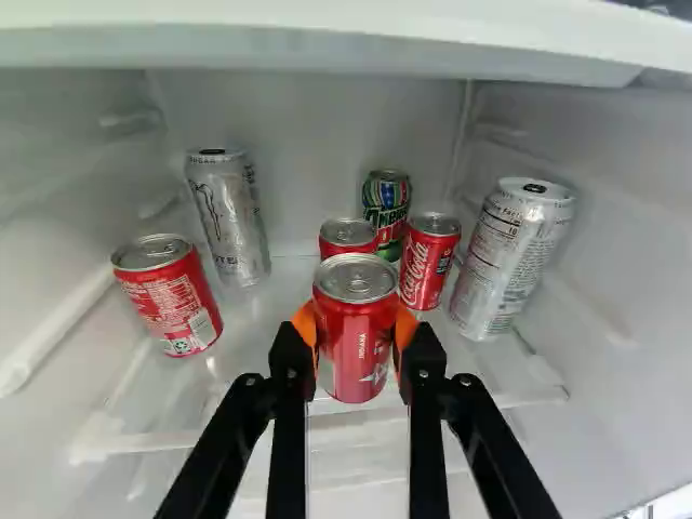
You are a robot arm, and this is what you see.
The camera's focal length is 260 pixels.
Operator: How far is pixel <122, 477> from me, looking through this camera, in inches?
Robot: 9 inches
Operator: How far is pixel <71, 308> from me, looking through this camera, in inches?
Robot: 7 inches
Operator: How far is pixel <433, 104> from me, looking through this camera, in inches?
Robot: 13 inches
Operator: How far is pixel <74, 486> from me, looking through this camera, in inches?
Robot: 7 inches
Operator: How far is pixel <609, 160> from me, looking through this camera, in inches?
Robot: 7 inches
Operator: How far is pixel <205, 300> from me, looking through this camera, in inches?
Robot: 9 inches
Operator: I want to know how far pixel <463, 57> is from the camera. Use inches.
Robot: 4 inches
